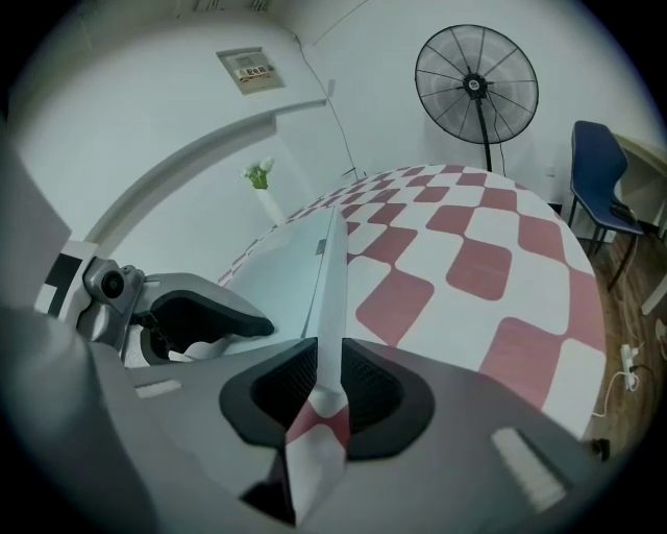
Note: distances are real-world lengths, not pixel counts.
dist pixel x=208, y=276 to pixel x=342, y=205?
106.1 centimeters
which of pixel x=418, y=213 and pixel x=398, y=126 does the camera see from farther away
pixel x=398, y=126
Can you estimate how far pixel x=418, y=213 is from pixel x=354, y=352?
27.6 centimeters
